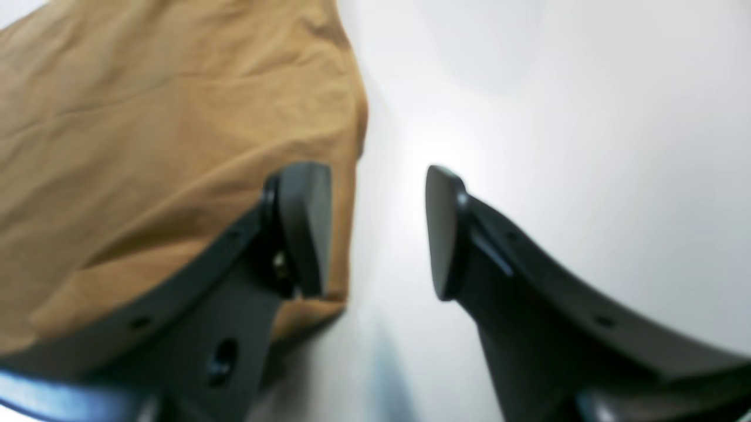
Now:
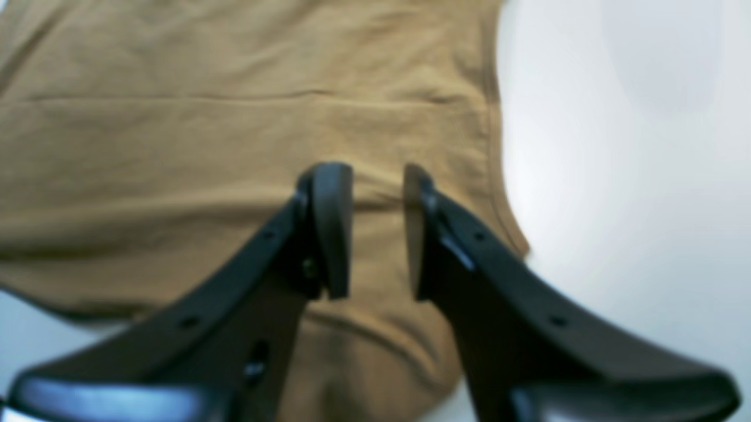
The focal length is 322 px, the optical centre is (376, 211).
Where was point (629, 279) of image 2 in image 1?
hidden
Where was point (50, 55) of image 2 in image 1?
out of view
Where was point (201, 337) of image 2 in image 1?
on the gripper
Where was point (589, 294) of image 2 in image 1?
hidden
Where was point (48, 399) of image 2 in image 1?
on the gripper
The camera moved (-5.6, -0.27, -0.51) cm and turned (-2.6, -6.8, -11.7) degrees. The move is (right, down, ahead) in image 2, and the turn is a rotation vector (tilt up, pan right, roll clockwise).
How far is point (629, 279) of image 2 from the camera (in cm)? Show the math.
In image 1: hidden, so can't triangulate
Estimated depth: about 18.2 cm
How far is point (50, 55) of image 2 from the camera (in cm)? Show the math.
In image 1: out of view, so can't triangulate
Estimated depth: about 28.3 cm
